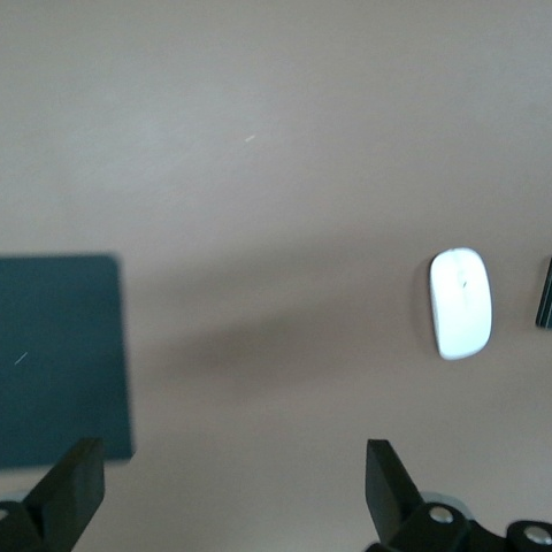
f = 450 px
how far in front of the tool tip is the mouse at pixel x=461, y=303, along the approach
=> around 29.3 centimeters
What vertical offset, in the gripper frame, lies between the mouse at pixel x=461, y=303 and the gripper's approach axis?
=> up: 1.4 centimeters
Is the mouse at pixel x=461, y=303 located on the left relative to the gripper in this image? Write 1 for yes and 0 for no.
=> 0
